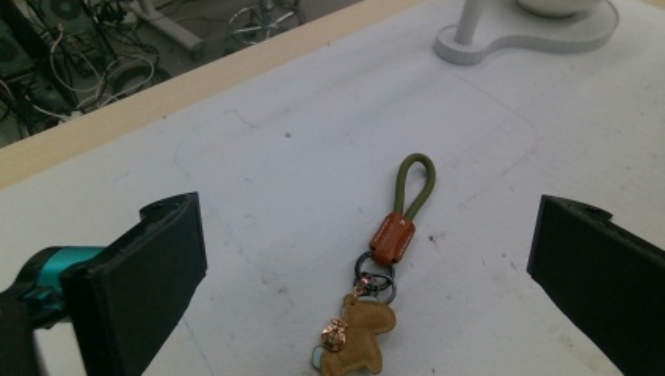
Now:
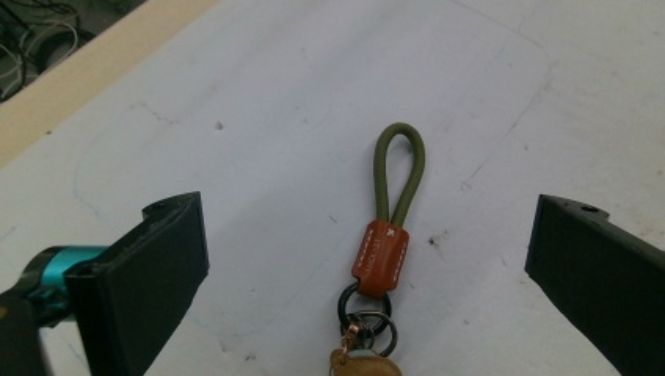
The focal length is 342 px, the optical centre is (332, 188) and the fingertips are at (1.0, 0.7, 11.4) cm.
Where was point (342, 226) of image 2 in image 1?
[366, 215]
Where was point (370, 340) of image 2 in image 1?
[375, 293]
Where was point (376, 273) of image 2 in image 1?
[388, 247]
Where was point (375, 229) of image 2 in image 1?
[391, 218]
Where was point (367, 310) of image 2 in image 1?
[377, 273]
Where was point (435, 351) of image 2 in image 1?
[422, 312]
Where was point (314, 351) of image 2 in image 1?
[331, 295]
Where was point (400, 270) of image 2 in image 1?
[405, 250]
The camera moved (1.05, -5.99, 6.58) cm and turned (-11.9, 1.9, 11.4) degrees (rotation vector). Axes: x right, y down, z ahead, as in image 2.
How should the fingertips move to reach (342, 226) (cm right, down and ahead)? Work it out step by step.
In image 1: (366, 215)
Lens distortion: small
Without the rotation = (366, 215) rotated by (11.9, -1.9, -11.4) degrees = (352, 138)
Disparity in y = 138 - 226 = -88 px
Pixels from centre = 138 - 188 = -50 px
Depth = (focal length · move down - pixels from centre · move ahead) / disparity = (342 · (-5.99) - (-50) · 6.58) / (-88) = (-2048.58 - (-329)) / (-88) = -1719.58 / (-88) = 19.5 cm
Right of the camera = (x - centre x) · depth / focal length = (342 - 332) · 19.5 / 342 = 0.6 cm
Down from the camera = (y - centre y) · depth / focal length = (226 - 188) · 19.5 / 342 = 2.2 cm
From the fingertips = (right, down, depth) - fingertips = (0.6, 2.2, 19.5) - (1.0, 0.7, 11.4) = (-0.4, 1.5, 8.1) cm
Between the fingers? no
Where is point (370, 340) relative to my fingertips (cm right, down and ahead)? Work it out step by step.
In image 1: (375, 293)
Lens distortion: small
Without the rotation = (375, 293) rotated by (11.9, -1.9, -11.4) degrees = (374, 210)
Disparity in y = 210 - 340 = -130 px
Pixels from centre = 210 - 188 = 22 px
Depth = (focal length · move down - pixels from centre · move ahead) / disparity = (342 · (-5.99) - 22 · 6.58) / (-130) = (-2048.58 - 144.76) / (-130) = -2193.34 / (-130) = 16.9 cm
Right of the camera = (x - centre x) · depth / focal length = (370 - 332) · 16.9 / 342 = 1.9 cm
Down from the camera = (y - centre y) · depth / focal length = (340 - 188) · 16.9 / 342 = 7.5 cm
From the fingertips = (right, down, depth) - fingertips = (1.9, 7.5, 16.9) - (1.0, 0.7, 11.4) = (0.9, 6.8, 5.5) cm
Between the fingers? no
